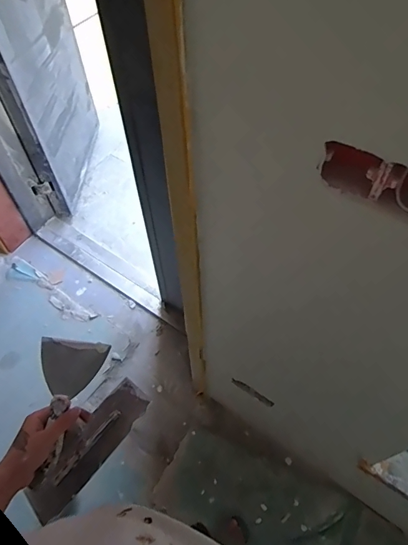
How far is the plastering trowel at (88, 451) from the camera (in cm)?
67.1
